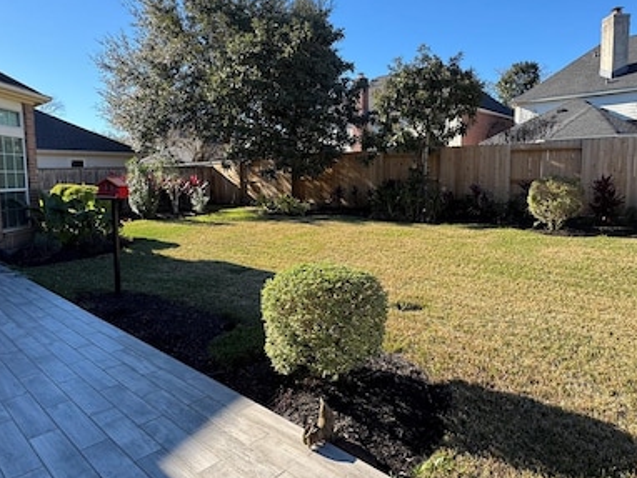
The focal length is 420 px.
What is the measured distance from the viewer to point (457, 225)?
32.0 feet

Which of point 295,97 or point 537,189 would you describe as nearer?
point 537,189

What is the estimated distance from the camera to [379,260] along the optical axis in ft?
22.5

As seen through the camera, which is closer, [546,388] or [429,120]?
[546,388]

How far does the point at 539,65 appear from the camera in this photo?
32.5 m

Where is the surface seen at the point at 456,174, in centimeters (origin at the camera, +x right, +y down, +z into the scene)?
(355, -171, 1072)

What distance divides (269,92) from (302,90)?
1042mm

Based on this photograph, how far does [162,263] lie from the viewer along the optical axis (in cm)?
712

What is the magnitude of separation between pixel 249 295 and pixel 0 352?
2.47 meters

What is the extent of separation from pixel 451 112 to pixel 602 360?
8.18 metres

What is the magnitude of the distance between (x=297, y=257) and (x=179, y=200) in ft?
27.6

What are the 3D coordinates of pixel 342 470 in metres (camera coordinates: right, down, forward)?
(0.12, 1.16, 2.19)

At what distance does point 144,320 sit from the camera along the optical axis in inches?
175

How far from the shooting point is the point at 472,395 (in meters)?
2.92

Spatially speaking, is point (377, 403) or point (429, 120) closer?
point (377, 403)

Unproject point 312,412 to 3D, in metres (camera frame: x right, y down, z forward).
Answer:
(-0.04, 1.11, 2.76)

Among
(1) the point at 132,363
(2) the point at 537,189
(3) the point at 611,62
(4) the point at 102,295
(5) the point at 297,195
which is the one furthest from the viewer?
(3) the point at 611,62

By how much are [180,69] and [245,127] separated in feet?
11.7

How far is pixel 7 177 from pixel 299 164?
748 cm

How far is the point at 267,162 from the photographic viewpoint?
581 inches

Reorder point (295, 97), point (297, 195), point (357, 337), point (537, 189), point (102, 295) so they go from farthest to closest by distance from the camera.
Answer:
1. point (297, 195)
2. point (295, 97)
3. point (537, 189)
4. point (102, 295)
5. point (357, 337)

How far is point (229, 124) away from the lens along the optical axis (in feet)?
42.1

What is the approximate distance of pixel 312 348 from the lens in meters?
2.74
